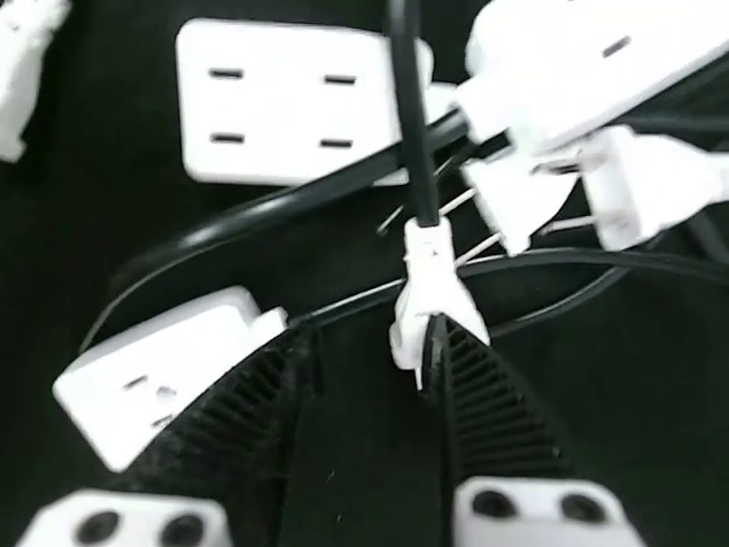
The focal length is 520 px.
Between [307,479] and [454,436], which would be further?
[307,479]

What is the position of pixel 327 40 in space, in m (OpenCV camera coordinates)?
(-0.007, -0.043, 0.096)

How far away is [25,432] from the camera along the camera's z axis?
5.78 inches

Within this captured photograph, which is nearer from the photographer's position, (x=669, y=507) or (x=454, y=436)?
(x=454, y=436)

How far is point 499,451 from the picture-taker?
88mm

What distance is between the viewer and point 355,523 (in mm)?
162

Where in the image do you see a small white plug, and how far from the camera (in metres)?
(425, 299), 0.118 metres

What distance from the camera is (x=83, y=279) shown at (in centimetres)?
13.1

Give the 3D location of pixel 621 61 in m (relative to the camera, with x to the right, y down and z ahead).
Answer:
(0.047, -0.039, 0.096)

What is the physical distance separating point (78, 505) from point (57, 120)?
0.279 feet

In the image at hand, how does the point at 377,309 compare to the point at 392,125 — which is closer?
the point at 392,125

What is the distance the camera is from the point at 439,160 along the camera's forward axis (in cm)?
11.9

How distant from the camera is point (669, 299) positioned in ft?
0.453

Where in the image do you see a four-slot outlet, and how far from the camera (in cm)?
[299, 103], 9.9 cm

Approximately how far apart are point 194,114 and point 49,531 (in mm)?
72

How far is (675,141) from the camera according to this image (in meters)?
0.110

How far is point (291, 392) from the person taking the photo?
109 millimetres

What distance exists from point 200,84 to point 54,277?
0.068m

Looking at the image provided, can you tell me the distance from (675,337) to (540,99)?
8.3cm
